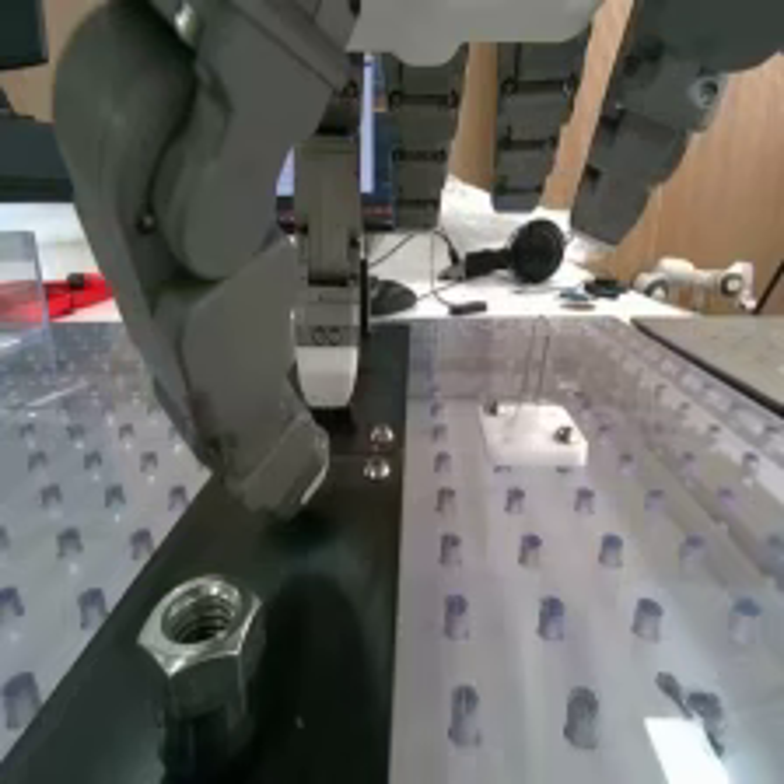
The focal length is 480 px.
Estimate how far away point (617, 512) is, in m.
0.160
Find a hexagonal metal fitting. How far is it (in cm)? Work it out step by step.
Location: (208, 656)
Edge pixels: (153, 654), (264, 640)
Span in the image = √((264 − 153)² + (654 − 640)²) = 112 px
Physical span ≈ 1.8 cm
Distance from the camera = focal length × physical span / span in the image = 480 × 1.8 / 112 = 7.7 cm
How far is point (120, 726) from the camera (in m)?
0.089
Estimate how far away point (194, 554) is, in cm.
13.2
